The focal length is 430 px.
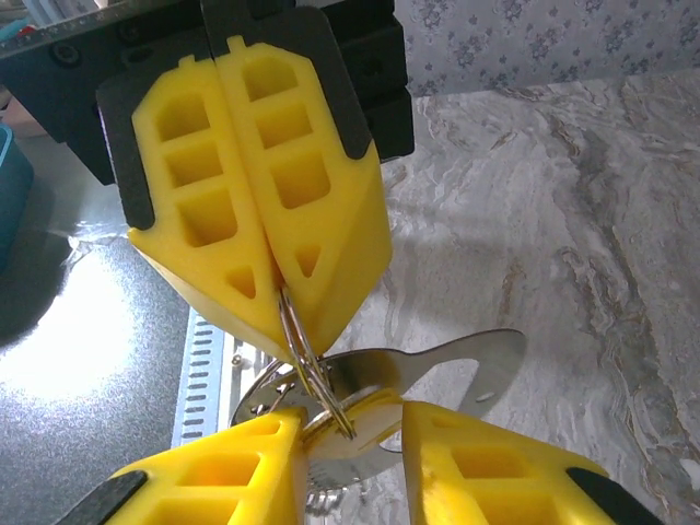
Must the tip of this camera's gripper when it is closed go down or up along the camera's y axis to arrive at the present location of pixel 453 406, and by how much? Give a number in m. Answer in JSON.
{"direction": "down", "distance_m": 0.089}

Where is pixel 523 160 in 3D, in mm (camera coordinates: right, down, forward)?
(219, -131, 542)

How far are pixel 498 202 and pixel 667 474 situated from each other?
30.1cm

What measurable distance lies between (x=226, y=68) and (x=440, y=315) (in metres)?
0.365

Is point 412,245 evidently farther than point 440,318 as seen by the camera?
Yes

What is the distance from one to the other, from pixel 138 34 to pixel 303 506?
0.113m

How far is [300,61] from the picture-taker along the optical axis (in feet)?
0.291

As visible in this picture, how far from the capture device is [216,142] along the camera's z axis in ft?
0.277

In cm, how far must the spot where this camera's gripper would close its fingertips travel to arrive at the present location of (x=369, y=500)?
28.4

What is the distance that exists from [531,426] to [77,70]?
0.383 metres

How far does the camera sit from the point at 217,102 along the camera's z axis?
0.088m

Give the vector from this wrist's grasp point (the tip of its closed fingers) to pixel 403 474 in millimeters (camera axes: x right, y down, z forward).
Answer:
(41, 135, 249)

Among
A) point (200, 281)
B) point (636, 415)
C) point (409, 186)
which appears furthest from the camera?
point (409, 186)

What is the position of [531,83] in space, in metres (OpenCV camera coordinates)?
(0.294, -0.294, 0.695)

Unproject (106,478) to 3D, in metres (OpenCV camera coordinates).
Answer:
(-0.206, 0.181, 0.355)

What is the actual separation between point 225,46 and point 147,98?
20mm

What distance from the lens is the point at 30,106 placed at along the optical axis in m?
0.104

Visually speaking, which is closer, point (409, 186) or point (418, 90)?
point (409, 186)

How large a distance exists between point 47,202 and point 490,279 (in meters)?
0.556

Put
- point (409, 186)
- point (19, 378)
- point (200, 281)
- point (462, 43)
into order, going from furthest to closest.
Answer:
point (462, 43) → point (409, 186) → point (19, 378) → point (200, 281)

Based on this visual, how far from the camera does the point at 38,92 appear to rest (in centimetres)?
10.2

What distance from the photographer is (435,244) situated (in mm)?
473

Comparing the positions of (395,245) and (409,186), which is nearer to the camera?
(395,245)

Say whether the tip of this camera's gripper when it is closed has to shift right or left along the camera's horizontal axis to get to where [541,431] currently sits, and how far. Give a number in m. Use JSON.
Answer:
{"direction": "right", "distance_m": 0.158}

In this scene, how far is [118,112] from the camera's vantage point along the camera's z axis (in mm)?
88

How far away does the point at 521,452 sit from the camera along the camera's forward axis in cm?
6.9

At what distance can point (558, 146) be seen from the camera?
1.817 ft
